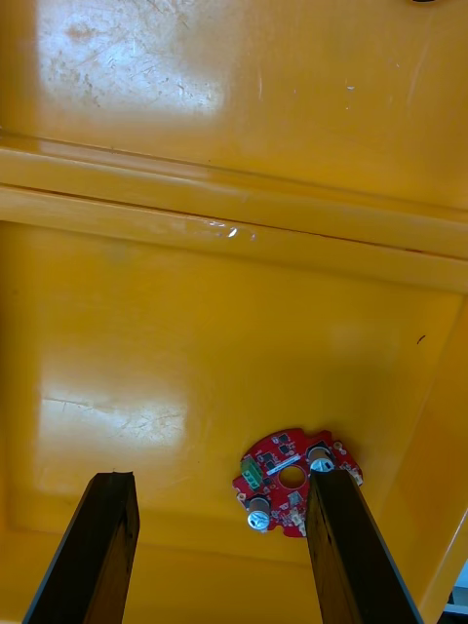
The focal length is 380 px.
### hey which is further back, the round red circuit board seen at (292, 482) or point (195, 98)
The round red circuit board seen at (292, 482)

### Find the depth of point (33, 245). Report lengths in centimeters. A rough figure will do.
Approximately 24 centimeters

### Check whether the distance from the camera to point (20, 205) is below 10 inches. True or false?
True

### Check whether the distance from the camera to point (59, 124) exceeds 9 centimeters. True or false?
True

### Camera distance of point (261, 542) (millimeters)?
Approximately 318 millimeters

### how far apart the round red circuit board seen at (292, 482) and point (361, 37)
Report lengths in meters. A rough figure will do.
Approximately 0.29 meters

